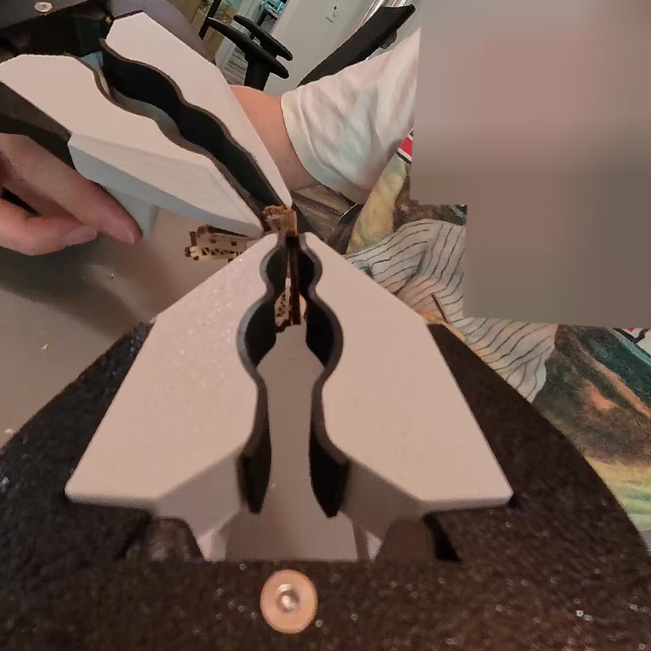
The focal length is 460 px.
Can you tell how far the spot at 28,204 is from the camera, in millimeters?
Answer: About 185 mm.
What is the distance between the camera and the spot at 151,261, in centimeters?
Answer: That's 26 cm.
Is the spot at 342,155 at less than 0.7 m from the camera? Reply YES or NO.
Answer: YES.
